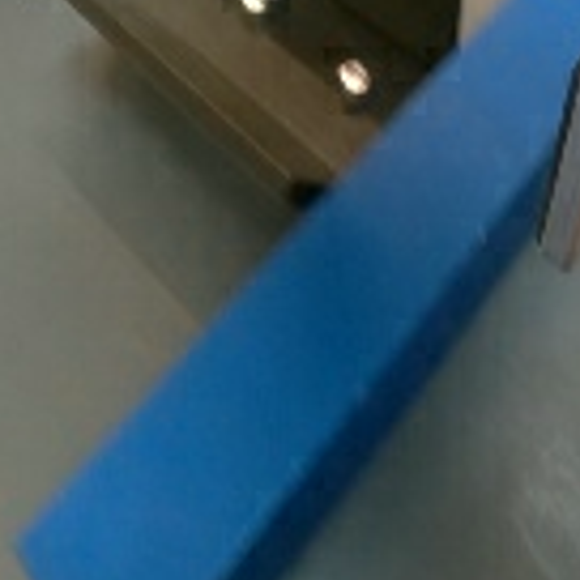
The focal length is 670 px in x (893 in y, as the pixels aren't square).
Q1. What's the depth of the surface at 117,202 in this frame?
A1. About 0.233 metres.

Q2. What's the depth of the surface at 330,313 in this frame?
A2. About 0.164 metres.

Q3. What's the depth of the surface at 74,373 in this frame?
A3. About 0.210 metres.

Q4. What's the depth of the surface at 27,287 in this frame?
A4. About 0.224 metres.

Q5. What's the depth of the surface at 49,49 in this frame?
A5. About 0.267 metres.

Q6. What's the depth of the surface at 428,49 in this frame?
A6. About 0.227 metres.

